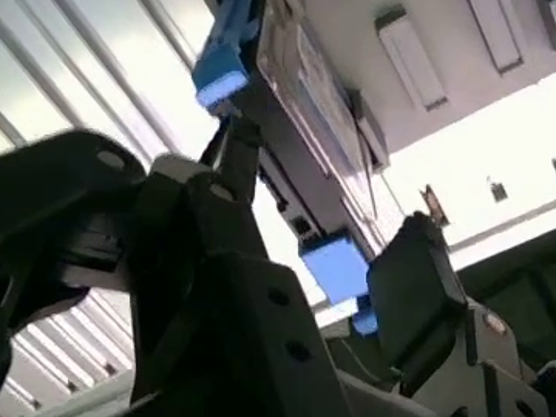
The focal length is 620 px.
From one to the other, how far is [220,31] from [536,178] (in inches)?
9.75

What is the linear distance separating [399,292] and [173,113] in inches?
10.04

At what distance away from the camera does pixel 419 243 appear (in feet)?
0.47

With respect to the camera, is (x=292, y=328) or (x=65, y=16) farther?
(x=65, y=16)

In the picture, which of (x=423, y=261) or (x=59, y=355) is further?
(x=59, y=355)

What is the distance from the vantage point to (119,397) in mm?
496

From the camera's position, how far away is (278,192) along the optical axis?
0.692 ft

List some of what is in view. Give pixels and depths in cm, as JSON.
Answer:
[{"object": "disk", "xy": [297, 110], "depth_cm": 19.9}]

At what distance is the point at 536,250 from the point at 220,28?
1.31 meters

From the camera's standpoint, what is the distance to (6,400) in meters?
0.50

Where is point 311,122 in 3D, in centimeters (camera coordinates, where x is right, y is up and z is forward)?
(1.1, 2.9, 21.0)

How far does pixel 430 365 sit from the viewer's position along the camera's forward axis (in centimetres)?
12.0

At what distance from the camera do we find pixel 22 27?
0.34m

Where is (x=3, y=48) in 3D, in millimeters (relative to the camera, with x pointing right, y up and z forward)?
(-153, 89, 347)

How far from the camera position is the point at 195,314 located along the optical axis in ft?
0.30

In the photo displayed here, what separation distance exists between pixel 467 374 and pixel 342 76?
258 mm

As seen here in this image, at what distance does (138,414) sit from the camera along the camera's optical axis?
0.07 metres

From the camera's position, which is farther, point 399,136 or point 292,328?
point 399,136
